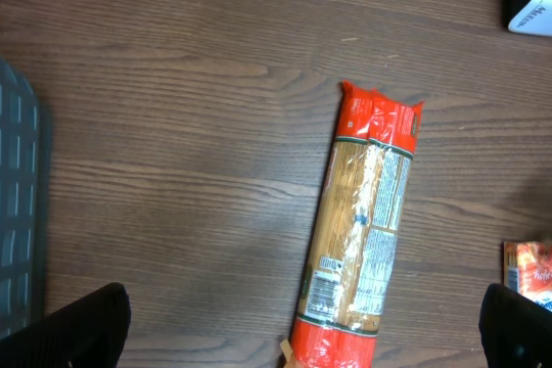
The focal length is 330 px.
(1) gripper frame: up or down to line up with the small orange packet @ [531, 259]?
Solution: In the end effector's frame, the vertical direction toward the small orange packet @ [531, 259] is down.
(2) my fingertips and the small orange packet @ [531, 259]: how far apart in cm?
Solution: The small orange packet @ [531, 259] sits 36.4cm from the gripper's fingertips.
